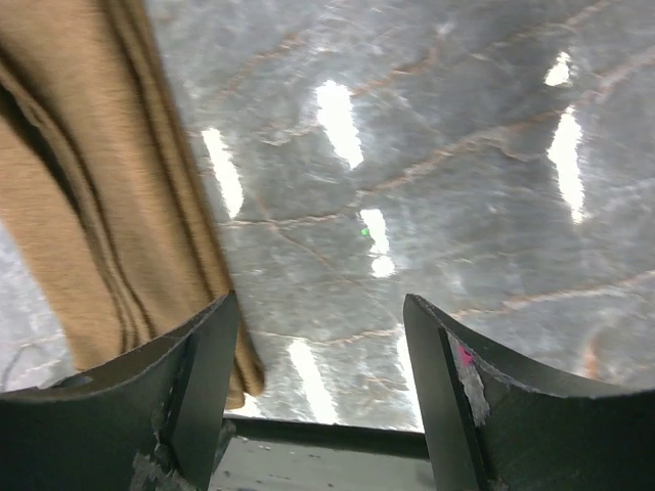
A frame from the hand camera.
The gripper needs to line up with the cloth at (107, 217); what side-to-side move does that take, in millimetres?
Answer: Around 124 millimetres left.
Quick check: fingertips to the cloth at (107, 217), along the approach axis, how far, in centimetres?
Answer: 8 centimetres more.
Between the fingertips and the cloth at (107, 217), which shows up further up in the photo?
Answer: In the photo, the cloth at (107, 217) appears further up.
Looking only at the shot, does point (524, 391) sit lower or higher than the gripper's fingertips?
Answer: In the shot, point (524, 391) appears lower than the gripper's fingertips.
